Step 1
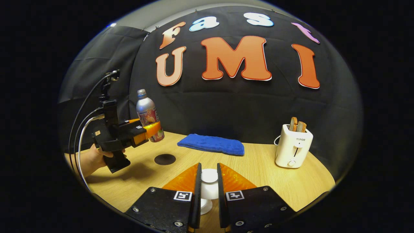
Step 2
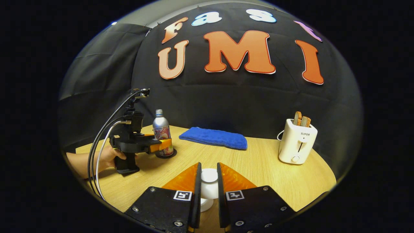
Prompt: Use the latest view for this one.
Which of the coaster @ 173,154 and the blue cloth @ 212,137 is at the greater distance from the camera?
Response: The blue cloth.

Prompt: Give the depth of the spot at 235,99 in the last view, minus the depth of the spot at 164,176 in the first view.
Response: 236 mm.

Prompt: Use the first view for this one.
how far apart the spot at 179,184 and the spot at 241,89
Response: 525 mm.

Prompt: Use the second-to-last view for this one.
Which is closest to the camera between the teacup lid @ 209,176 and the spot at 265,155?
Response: The teacup lid @ 209,176.

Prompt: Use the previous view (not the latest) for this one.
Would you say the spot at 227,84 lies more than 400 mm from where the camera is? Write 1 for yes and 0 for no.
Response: 1

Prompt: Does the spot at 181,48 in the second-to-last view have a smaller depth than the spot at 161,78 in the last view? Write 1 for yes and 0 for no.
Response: 1

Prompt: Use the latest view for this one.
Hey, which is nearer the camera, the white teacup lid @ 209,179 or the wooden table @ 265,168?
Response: The white teacup lid.

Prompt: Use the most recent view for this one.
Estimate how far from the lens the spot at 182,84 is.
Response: 629 mm.

